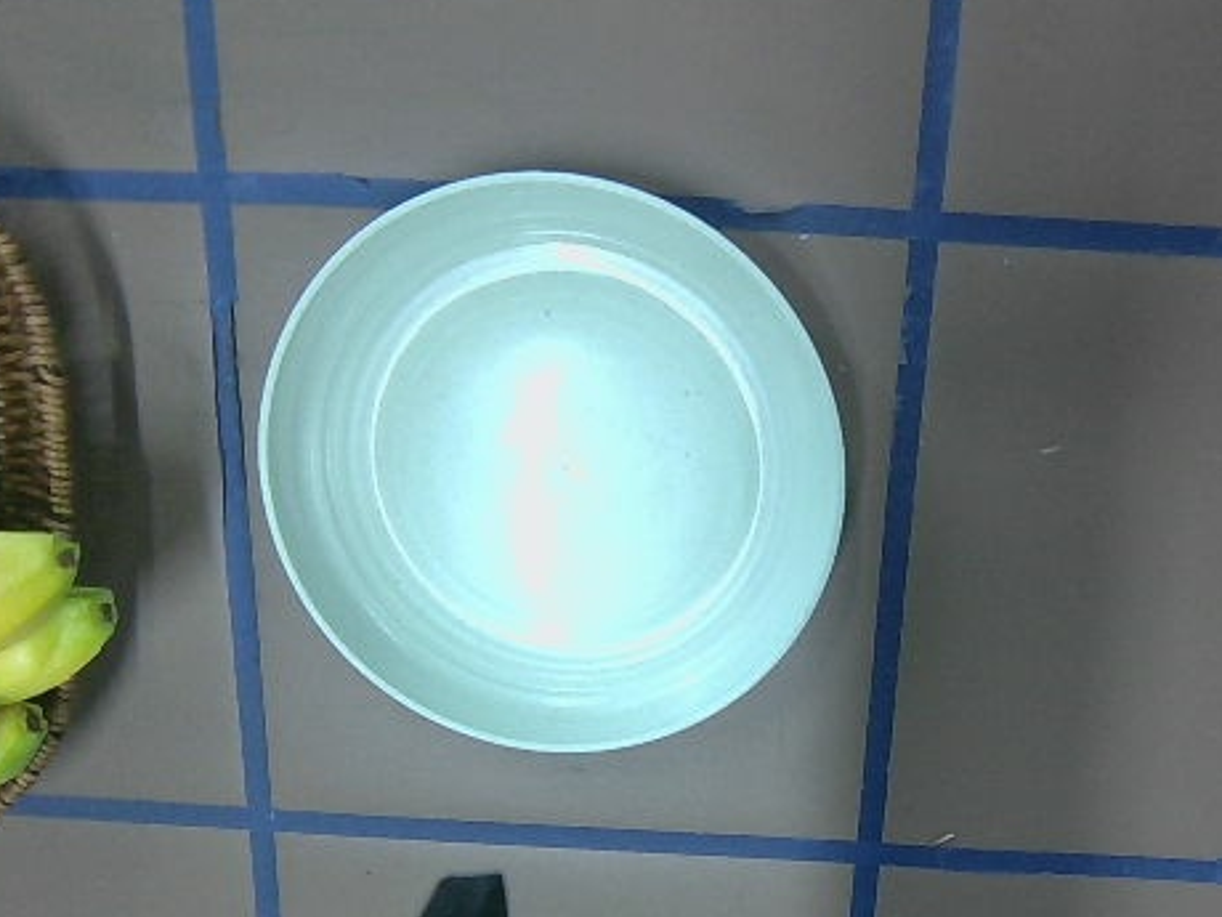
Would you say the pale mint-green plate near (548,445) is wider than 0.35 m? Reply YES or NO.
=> NO
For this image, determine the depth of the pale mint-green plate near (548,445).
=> Maybe 42.9 cm.
